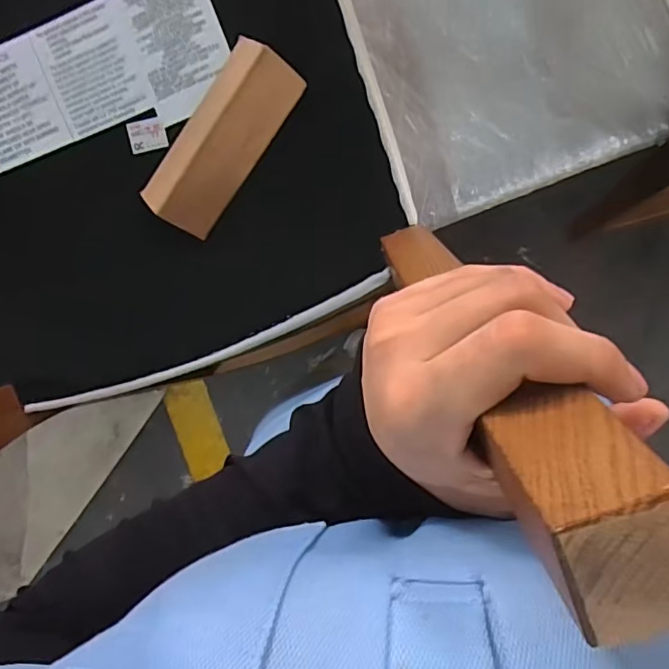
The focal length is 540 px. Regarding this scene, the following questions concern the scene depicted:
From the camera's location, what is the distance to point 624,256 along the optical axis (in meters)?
1.227

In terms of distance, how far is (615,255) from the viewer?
1.226 meters

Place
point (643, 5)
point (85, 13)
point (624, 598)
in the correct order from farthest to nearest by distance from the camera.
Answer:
point (643, 5) > point (85, 13) > point (624, 598)

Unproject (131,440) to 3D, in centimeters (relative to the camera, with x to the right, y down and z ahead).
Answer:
(-54.6, 28.6, 144.4)

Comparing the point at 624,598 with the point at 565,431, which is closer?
the point at 624,598

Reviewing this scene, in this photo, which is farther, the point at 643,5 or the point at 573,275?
the point at 573,275

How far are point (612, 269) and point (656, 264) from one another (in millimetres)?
107

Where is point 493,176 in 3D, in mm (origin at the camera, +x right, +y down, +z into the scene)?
(165, -163, 554)

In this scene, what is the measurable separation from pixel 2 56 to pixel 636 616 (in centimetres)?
57.8

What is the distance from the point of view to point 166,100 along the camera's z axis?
458mm

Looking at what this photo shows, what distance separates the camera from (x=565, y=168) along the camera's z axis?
1.828 ft

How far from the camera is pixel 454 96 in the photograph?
0.539 meters

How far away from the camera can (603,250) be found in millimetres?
1231

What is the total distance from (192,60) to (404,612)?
45.5 cm

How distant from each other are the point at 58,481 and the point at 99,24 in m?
1.322

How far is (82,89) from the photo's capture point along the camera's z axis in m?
0.462

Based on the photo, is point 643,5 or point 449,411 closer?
point 449,411

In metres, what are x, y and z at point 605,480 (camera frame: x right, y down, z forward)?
(0.058, 0.031, 0.116)

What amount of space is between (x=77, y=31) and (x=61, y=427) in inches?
44.75

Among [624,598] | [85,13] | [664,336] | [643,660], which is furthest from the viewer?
[664,336]

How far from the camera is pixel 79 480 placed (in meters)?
1.460

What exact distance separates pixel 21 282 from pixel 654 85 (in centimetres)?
66.3

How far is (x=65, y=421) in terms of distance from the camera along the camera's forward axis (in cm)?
135.6
